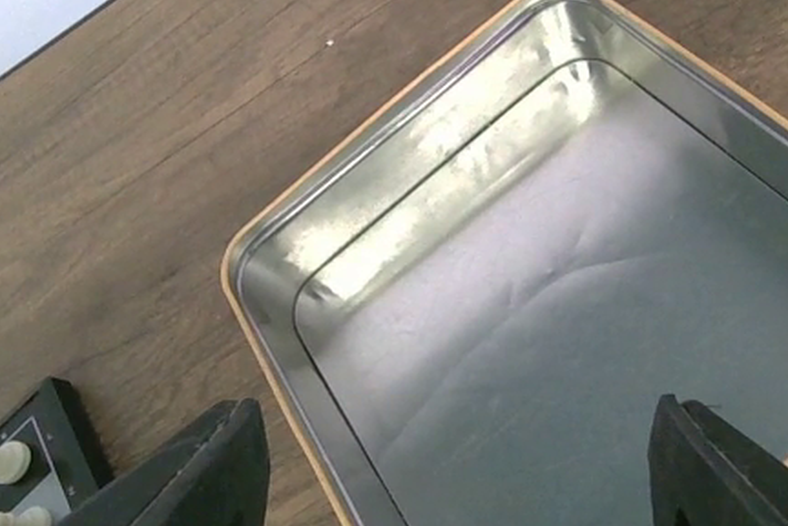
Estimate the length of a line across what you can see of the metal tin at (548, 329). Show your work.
Actual size ≈ 18.3 cm
Opposite edges: (340, 512), (785, 123)
Size in the image = sqrt((785 - 340)^2 + (512 - 123)^2) = 591 px
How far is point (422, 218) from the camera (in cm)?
31.6
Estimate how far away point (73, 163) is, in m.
0.43
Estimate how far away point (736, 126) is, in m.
0.25
